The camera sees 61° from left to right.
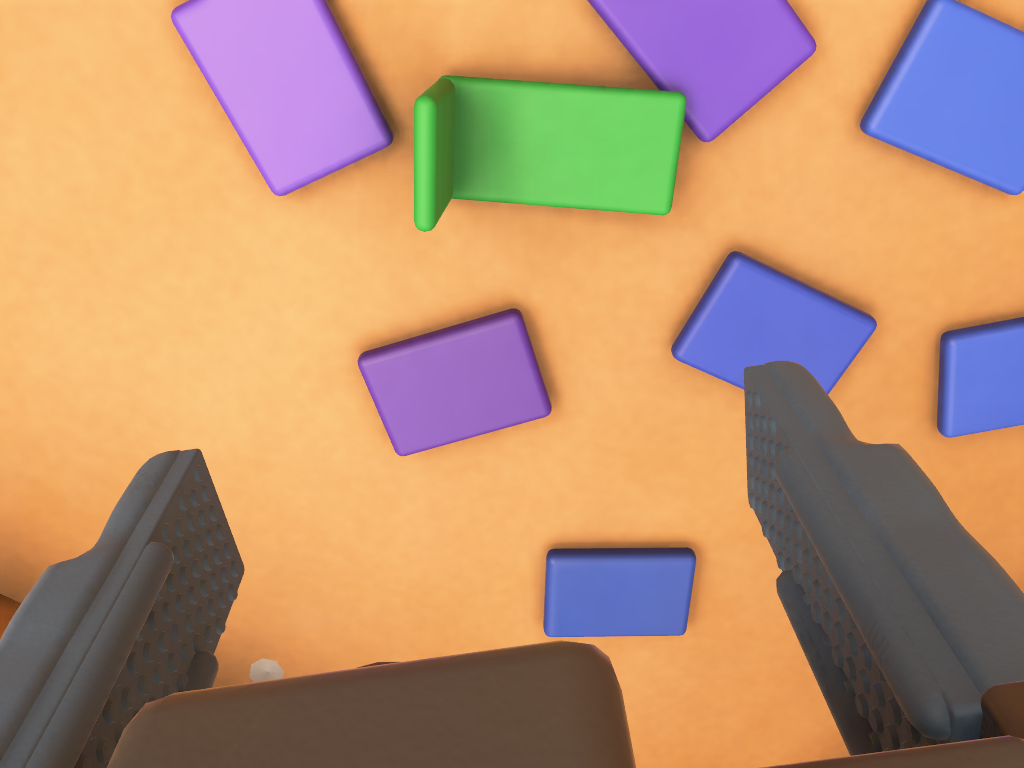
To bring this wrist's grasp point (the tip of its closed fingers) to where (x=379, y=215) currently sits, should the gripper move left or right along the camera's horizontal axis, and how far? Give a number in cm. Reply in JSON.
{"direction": "left", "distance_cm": 3.5}

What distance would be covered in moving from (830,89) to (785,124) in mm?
15

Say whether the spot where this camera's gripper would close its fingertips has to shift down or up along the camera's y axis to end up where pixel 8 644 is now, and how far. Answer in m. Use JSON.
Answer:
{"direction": "down", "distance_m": 0.018}

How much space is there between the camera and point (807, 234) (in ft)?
0.894

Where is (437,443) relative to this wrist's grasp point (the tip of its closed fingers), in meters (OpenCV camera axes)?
(-0.020, 0.004, 0.137)

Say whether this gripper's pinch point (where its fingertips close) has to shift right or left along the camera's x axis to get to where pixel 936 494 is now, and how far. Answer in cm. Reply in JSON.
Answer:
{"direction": "right", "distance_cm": 5.9}

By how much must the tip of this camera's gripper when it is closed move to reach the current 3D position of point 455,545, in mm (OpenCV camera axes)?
(-16, 44, 167)

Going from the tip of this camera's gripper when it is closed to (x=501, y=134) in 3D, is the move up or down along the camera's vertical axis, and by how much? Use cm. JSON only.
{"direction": "up", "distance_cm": 8.7}

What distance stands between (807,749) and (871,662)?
1.042 feet

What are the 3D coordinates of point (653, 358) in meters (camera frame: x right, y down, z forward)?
(0.047, -0.009, 0.291)

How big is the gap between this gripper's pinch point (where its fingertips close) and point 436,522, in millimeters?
167

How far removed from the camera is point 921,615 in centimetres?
9.4

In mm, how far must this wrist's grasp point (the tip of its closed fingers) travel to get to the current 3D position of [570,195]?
122

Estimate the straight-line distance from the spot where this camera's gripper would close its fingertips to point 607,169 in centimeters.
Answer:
12.5

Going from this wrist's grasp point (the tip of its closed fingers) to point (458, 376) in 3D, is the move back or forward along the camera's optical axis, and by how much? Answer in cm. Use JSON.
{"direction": "forward", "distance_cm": 12.5}

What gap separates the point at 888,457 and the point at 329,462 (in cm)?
22.1

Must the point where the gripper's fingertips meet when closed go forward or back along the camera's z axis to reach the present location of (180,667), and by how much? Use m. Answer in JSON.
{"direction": "back", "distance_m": 0.024}

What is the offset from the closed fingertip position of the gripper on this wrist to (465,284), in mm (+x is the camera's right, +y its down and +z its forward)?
(-9, -48, 119)

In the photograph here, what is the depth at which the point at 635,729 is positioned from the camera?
0.373 metres

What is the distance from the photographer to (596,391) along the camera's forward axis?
296mm
